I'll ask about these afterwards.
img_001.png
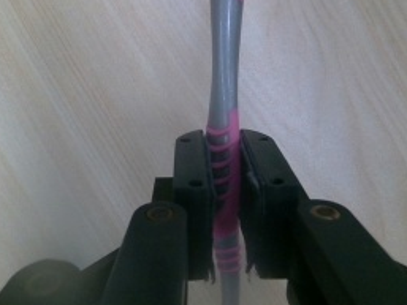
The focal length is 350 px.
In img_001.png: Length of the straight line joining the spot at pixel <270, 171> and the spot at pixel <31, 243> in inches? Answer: 5.3 in
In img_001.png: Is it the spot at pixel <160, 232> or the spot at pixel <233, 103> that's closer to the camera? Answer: the spot at pixel <160, 232>
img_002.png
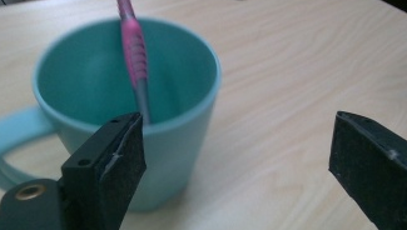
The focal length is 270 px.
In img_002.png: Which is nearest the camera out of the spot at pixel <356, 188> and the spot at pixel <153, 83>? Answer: the spot at pixel <356, 188>
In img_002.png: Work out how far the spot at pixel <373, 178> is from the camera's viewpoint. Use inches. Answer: 2.9 in
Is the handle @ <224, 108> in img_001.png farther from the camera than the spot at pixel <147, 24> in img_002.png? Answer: no
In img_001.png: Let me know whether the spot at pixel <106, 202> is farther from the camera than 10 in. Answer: no
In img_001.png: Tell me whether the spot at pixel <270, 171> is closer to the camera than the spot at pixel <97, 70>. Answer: yes
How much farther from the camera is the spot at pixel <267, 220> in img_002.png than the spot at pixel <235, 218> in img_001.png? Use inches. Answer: 3.7 in
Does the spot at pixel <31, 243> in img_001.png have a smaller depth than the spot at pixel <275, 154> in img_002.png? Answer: yes
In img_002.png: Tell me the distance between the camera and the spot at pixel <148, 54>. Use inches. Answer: 6.9 in
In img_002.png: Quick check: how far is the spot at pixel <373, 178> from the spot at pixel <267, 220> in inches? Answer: 5.2 in
